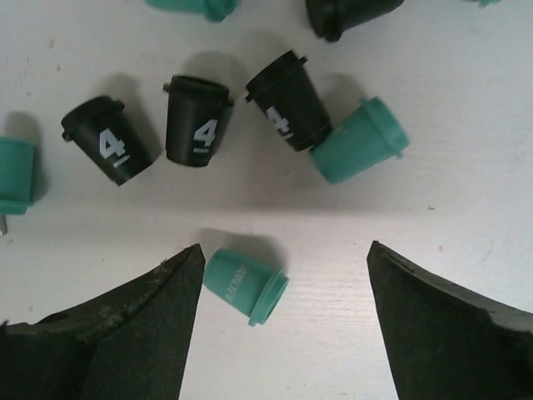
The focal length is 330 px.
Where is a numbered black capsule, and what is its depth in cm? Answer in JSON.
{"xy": [97, 125], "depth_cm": 16.7}
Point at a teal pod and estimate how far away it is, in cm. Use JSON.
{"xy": [243, 281], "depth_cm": 17.7}
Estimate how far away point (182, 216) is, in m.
0.20
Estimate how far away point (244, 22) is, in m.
0.18
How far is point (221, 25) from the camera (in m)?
0.18
